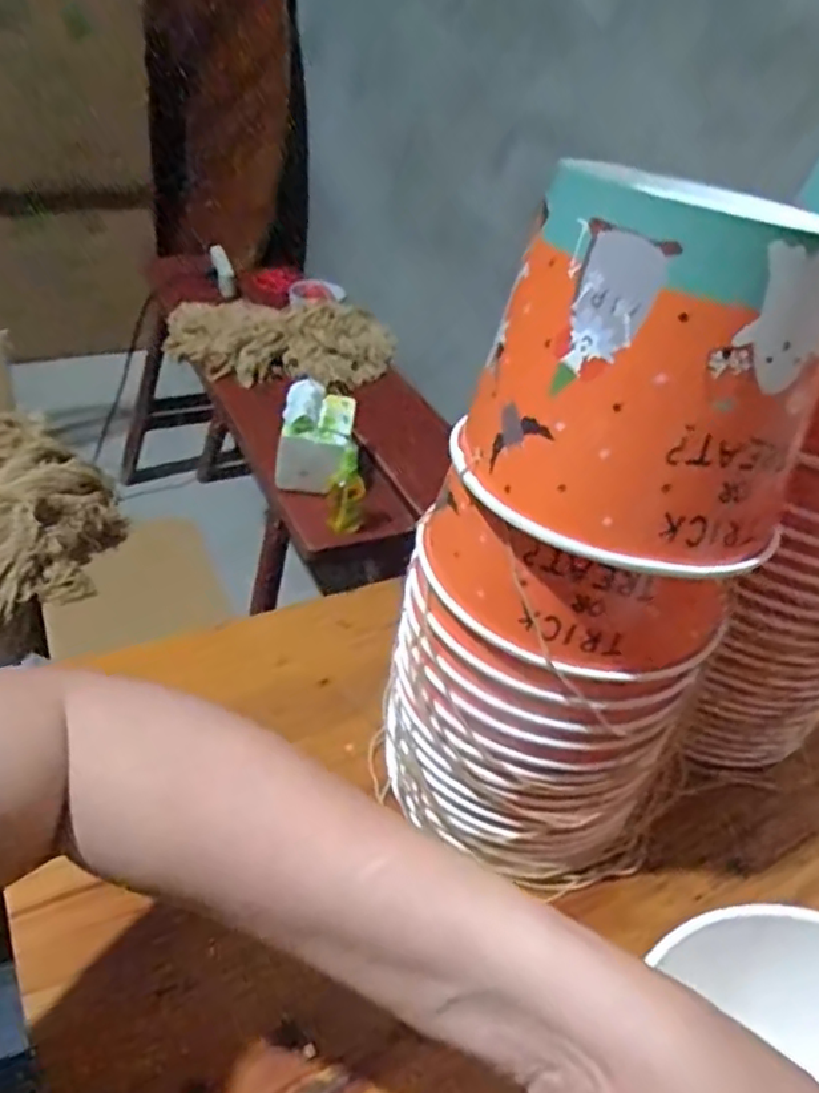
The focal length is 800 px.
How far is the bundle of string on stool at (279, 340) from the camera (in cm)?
138.7
